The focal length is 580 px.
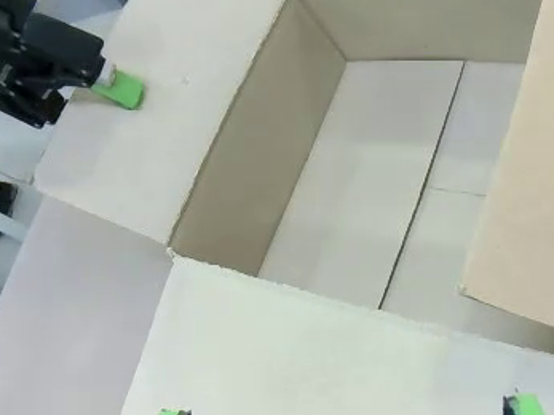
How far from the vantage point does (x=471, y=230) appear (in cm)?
40.3

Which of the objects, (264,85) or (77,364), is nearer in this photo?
(264,85)

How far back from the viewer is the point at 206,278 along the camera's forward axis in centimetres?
39.2

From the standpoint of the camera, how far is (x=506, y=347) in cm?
26.0

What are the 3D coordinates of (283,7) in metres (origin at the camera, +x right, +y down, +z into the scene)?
(0.004, -0.171, 0.475)

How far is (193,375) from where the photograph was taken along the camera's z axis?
365 mm

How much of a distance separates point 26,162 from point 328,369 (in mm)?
3077

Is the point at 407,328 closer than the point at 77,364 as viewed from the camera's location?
Yes

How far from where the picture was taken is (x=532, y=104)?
0.877 ft

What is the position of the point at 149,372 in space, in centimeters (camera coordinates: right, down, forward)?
(-9.2, 11.5, 39.1)

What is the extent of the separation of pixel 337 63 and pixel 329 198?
14.2 centimetres

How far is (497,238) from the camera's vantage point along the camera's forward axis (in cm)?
24.9

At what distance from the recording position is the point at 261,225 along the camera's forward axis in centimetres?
49.1

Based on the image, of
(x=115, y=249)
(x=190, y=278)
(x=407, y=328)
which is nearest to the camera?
(x=407, y=328)

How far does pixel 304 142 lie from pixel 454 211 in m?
0.16

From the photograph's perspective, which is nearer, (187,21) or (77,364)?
(187,21)

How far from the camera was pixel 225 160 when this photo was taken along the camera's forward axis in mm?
450

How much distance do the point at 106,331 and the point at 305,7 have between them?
0.38 metres

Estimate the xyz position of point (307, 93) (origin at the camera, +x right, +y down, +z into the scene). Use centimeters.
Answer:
(2.6, -10.3, 51.3)

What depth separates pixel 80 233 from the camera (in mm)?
681

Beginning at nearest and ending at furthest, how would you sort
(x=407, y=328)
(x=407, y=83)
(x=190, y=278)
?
(x=407, y=328)
(x=190, y=278)
(x=407, y=83)

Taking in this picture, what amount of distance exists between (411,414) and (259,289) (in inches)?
5.06

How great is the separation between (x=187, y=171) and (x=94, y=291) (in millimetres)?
260
